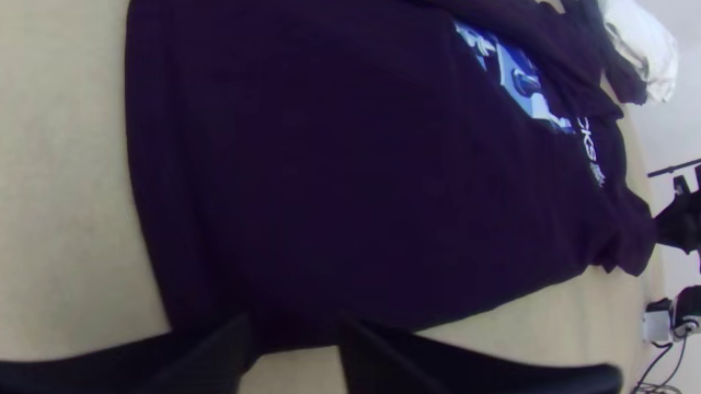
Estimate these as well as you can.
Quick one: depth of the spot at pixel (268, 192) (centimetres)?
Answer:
17.6 centimetres
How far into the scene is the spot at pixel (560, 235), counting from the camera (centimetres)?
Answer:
32.0 centimetres
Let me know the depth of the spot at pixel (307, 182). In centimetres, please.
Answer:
18.9 centimetres
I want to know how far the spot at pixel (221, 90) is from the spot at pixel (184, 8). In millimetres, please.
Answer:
56 millimetres
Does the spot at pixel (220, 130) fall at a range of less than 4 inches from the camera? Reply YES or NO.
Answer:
NO
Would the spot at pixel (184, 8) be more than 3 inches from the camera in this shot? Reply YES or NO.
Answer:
YES
